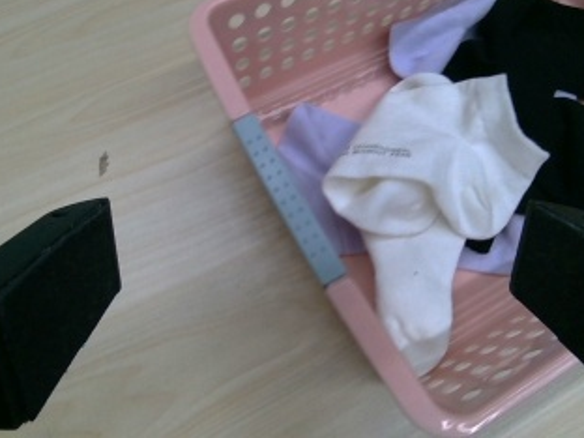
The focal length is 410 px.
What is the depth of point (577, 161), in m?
0.232
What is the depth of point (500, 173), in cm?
22.5
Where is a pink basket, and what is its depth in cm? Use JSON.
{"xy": [292, 42], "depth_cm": 24.2}
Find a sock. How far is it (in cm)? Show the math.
Position in the image: (425, 38)
Opposite edges: (389, 63), (489, 8)
Apparent size = √((489 − 389)² + (63 − 8)²) = 114 px
True size ≈ 7.6 cm
Depth = focal length × true size ÷ apparent size = 410 × 7.6 ÷ 114 = 27.3 cm
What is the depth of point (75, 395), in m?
0.214
